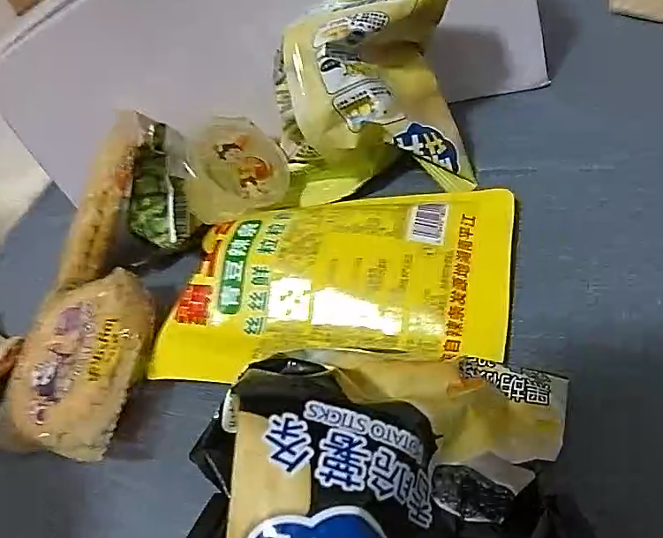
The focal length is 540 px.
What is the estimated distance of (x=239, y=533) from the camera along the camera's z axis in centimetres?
8.1

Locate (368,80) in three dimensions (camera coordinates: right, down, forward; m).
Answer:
(0.012, -0.067, 0.185)

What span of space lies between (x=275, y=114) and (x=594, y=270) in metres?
0.173

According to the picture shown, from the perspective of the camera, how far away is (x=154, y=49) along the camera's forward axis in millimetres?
240

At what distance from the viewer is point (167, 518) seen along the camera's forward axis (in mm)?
152

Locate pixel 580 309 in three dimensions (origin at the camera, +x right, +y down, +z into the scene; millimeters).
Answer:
(74, 10, 150)

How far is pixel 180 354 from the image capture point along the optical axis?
0.585ft

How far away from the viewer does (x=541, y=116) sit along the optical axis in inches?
8.75

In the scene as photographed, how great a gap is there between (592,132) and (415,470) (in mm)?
176

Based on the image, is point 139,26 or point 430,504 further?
point 139,26

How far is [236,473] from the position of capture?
3.37 inches

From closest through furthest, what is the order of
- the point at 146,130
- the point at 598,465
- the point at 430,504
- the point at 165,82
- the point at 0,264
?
the point at 430,504 → the point at 598,465 → the point at 146,130 → the point at 165,82 → the point at 0,264

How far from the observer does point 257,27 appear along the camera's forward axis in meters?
0.231

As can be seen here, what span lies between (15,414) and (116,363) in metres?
0.064

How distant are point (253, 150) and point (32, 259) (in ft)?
0.629

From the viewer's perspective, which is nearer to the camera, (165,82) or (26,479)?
(26,479)

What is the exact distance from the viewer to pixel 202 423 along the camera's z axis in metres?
0.173

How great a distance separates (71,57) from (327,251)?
0.181 m

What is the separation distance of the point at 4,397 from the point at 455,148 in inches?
9.26

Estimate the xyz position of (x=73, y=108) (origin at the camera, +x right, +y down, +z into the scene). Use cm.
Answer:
(-14.1, -9.2, 26.5)

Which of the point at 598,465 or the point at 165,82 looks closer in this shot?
the point at 598,465

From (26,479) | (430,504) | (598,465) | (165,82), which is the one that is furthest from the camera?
(165,82)

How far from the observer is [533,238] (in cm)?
17.5
